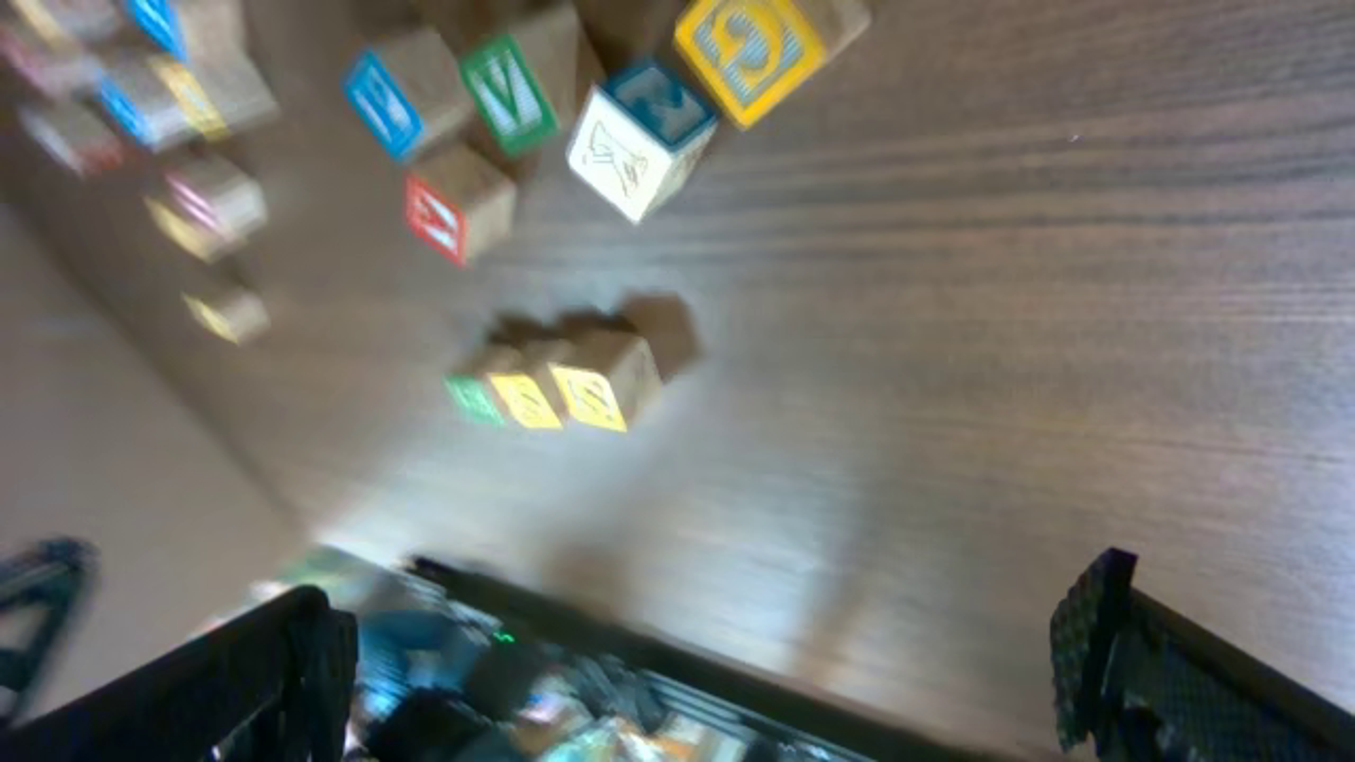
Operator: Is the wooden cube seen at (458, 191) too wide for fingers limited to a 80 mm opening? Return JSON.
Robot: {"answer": false}
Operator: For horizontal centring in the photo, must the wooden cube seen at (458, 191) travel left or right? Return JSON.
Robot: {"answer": "right"}
